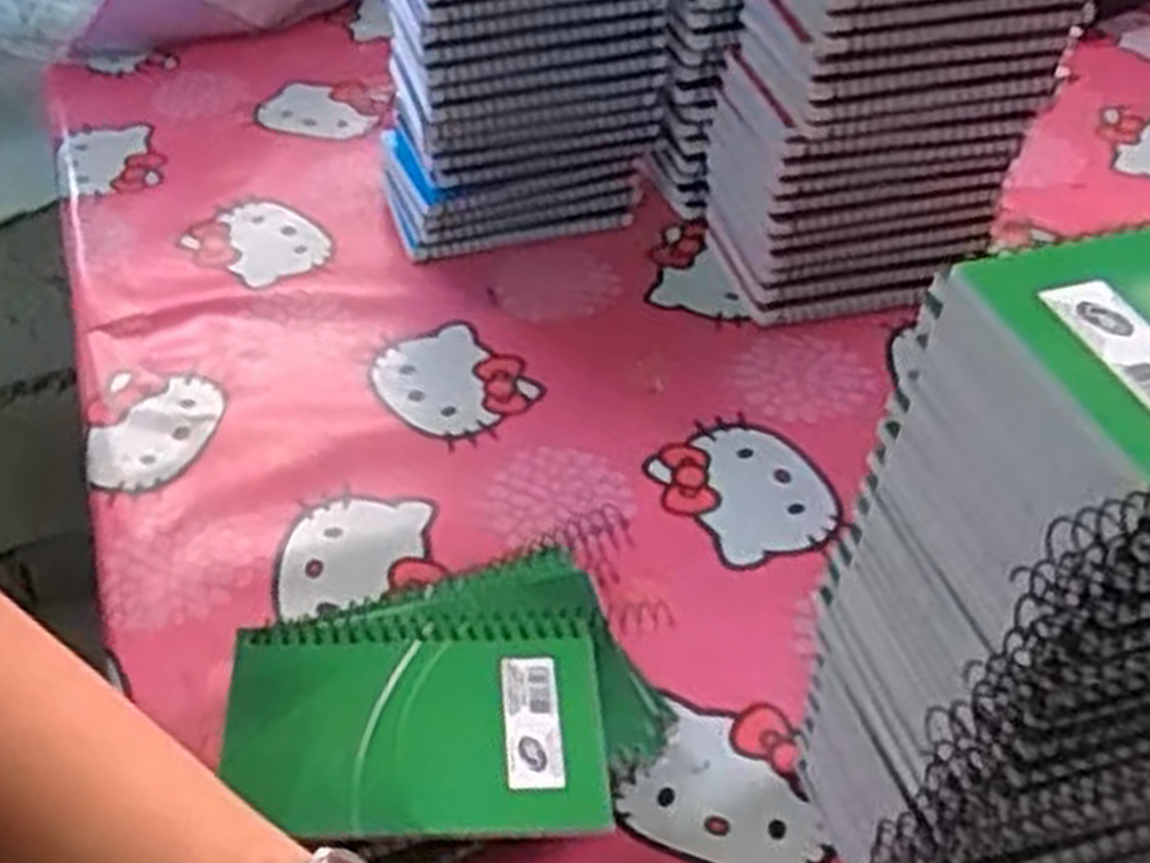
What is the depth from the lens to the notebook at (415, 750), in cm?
44.7
